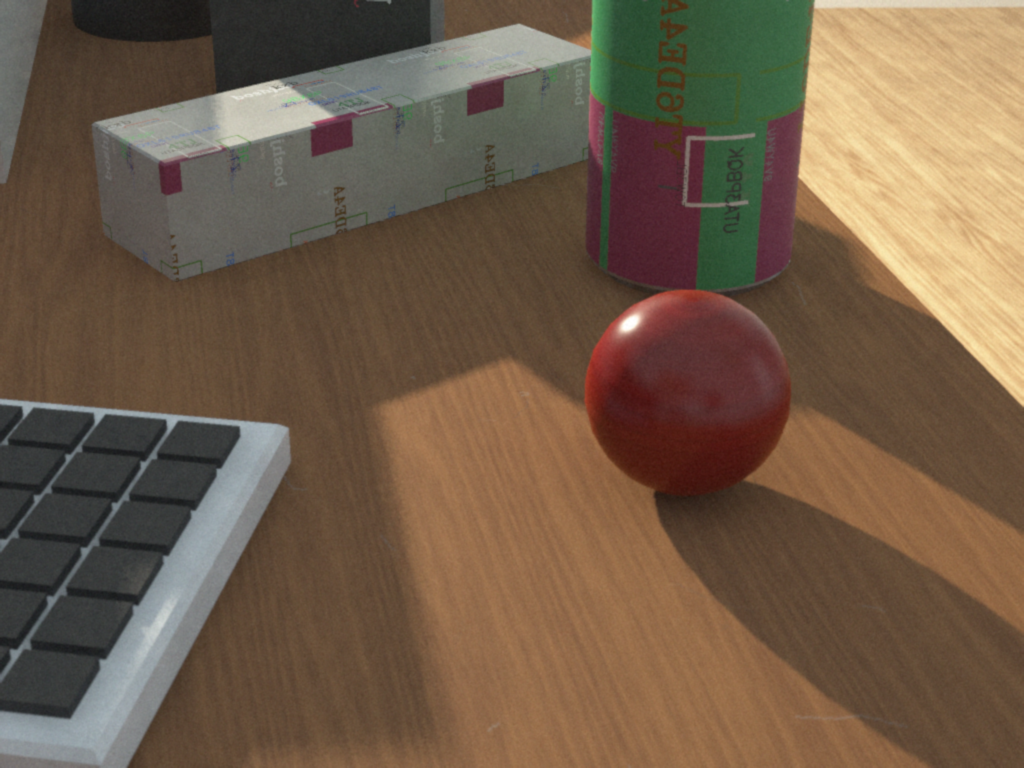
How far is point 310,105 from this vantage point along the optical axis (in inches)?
22.60

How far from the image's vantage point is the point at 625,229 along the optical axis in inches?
20.98

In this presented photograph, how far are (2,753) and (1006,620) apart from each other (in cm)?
21.8

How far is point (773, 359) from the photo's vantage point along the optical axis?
418mm

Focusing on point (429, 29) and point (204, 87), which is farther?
point (204, 87)

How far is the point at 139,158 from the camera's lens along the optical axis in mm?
538

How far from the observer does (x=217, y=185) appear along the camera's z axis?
0.54 m

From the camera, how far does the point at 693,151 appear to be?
512mm

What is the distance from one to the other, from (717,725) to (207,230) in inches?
10.22

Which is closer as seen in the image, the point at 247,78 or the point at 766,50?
the point at 766,50

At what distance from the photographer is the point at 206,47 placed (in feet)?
2.48

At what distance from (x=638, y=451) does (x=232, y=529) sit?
97mm

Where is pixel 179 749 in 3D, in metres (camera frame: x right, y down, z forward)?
(-0.067, 0.074, 0.352)

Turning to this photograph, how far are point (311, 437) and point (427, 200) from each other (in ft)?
0.52

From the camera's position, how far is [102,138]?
55.5 centimetres

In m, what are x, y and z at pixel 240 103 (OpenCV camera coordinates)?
(-0.089, -0.092, 0.575)

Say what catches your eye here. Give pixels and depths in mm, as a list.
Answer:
- box (339,148): 567 mm

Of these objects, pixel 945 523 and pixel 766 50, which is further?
pixel 766 50
